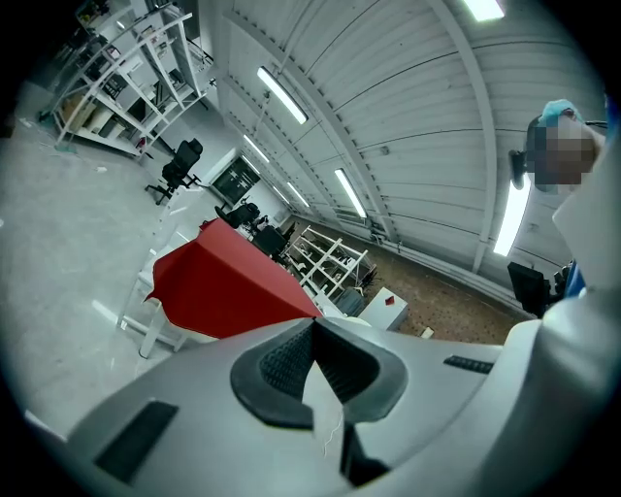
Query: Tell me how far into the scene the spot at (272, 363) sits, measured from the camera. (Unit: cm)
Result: 6.4 cm or so.
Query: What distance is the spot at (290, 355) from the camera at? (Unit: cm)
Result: 7.8 cm from the camera.
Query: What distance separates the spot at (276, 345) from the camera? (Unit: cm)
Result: 7.0 cm from the camera.
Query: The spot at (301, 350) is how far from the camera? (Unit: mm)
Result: 89 mm or so.
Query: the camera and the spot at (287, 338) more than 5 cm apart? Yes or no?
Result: Yes
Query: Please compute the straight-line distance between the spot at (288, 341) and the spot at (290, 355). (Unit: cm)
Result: Just about 1.2 cm.
